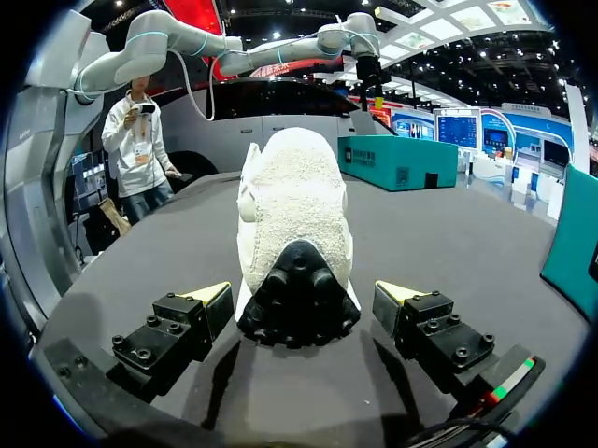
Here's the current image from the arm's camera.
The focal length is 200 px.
Question: If I drew a straight line from the shoe @ x=294, y=243 to the spot at pixel x=399, y=128, how long would it be? Reply in plain English.
Answer: The distance is about 7.1 m.

Question: Which of these is closer to the viewer: the shoe @ x=294, y=243 or the spot at pixel x=399, y=128? Reply in plain English.
Answer: Closer: the shoe @ x=294, y=243

Question: For the spot at pixel x=316, y=363 and the spot at pixel x=173, y=198, whose distance to the camera is larger? Reply in plain English.
Answer: Looks like the spot at pixel x=173, y=198.

Question: What's the depth to the spot at pixel x=292, y=108? Reply in plain English.
Answer: Around 2.4 m.

Question: Checking: how far is the spot at pixel x=232, y=116 from my camera right now? Reply in plain English.
Answer: The camera is 2.2 m from the spot at pixel x=232, y=116.

